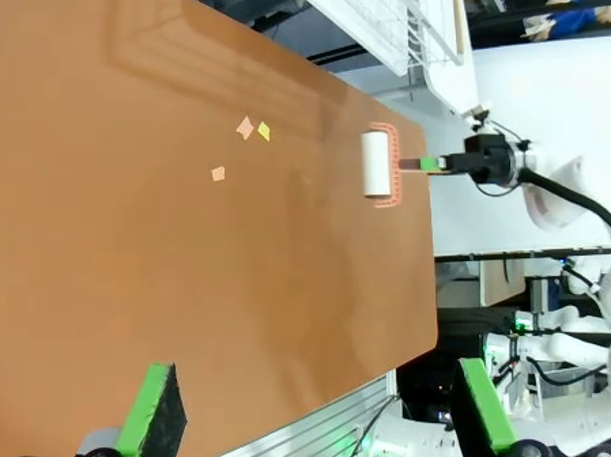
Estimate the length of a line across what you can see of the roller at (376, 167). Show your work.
Real size ≈ 10.6 cm
Endpoints: (376, 131), (376, 197)
Size in pixels = 197 − 131 = 66 px
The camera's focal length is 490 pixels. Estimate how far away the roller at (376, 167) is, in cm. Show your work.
Distance = focal length × real size / size in pixels = 490 × 10.6 / 66 = 78.7 cm
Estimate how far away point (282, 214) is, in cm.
71.4
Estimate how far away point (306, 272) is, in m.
0.753
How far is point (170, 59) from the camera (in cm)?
54.5
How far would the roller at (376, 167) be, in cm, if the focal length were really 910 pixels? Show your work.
Distance = focal length × real size / size in pixels = 910 × 10.6 / 66 = 146.2 cm
